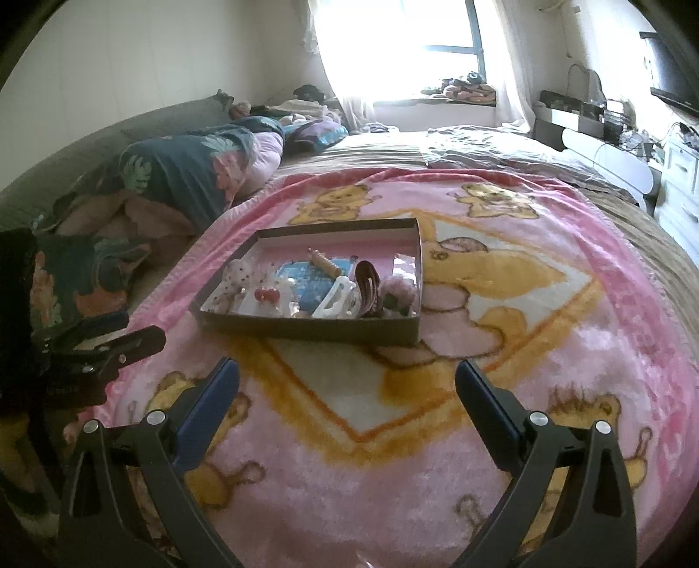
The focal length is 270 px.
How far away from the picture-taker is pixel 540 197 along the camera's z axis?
505 millimetres

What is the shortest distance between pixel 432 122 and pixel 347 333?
2842mm

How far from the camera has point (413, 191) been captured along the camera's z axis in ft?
1.986

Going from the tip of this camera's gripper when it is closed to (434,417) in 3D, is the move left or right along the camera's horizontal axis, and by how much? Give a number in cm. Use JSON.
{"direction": "right", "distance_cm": 7.4}

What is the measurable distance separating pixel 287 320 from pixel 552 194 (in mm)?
696

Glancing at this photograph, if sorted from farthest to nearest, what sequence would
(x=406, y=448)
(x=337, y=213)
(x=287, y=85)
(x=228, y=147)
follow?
(x=287, y=85), (x=228, y=147), (x=337, y=213), (x=406, y=448)

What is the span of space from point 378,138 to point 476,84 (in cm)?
173.6

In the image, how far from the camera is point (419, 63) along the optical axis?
2.069 m

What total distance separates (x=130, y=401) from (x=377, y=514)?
32.9 cm

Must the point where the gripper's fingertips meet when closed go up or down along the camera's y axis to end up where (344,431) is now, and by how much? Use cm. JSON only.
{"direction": "down", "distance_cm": 8.6}

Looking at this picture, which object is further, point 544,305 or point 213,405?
point 544,305

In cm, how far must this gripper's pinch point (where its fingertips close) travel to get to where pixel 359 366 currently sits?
13.9

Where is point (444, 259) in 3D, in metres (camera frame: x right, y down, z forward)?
(0.147, -0.042, 0.381)

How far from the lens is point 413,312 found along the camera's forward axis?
279mm

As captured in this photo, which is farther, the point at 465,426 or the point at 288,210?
the point at 288,210

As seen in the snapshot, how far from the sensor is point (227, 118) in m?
1.660

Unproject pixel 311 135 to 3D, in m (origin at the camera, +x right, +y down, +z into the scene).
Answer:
(-0.185, -0.795, 1.240)

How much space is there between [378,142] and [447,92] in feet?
5.625

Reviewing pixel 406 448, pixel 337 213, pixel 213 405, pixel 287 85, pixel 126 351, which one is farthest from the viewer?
pixel 287 85

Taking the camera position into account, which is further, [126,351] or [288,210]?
[288,210]

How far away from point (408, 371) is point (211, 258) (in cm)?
46.8

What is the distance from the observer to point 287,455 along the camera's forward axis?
0.188 meters

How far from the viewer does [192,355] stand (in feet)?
0.995

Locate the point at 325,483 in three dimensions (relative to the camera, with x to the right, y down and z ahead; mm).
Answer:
(-16, 152, 167)

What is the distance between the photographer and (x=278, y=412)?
22.6 cm

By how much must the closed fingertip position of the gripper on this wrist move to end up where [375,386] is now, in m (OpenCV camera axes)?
(0.026, 0.057, 0.109)

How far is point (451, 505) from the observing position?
0.136m
